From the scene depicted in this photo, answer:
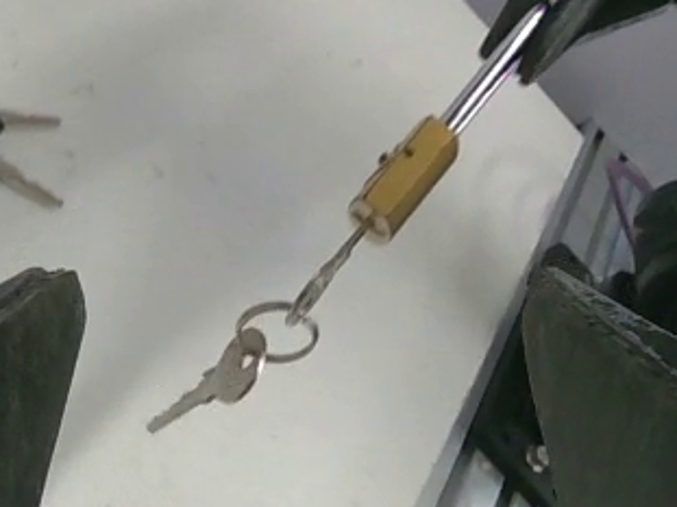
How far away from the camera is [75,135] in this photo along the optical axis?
35.6cm

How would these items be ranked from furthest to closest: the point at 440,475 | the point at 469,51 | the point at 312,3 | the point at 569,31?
the point at 469,51
the point at 312,3
the point at 440,475
the point at 569,31

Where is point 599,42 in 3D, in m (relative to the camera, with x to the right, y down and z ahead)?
(0.218, -0.177, 0.712)

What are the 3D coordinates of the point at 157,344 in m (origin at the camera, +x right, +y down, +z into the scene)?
(-0.071, 0.035, 0.335)

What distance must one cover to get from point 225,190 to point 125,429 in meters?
0.13

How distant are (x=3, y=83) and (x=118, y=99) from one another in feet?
0.18

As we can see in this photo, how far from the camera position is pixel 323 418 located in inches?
14.79

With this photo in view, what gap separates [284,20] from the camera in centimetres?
50.4

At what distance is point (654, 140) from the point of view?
73.8 centimetres

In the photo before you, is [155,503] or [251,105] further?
[251,105]

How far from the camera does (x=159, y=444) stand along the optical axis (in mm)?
316

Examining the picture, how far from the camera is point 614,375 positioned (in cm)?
10.8

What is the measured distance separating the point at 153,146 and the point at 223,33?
4.15 inches

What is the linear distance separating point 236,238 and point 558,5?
0.713 ft

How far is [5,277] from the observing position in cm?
30.5

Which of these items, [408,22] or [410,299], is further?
[408,22]

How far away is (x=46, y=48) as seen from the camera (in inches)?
14.53

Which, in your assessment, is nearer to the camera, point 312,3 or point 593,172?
point 312,3

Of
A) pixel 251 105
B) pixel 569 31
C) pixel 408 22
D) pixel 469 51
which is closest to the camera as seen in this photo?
pixel 569 31

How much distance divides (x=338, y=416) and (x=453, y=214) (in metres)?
0.18

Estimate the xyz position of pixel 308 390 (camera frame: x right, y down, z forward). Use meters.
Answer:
(-0.014, 0.059, 0.377)

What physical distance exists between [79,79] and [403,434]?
0.720 ft

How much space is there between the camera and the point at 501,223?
557 mm
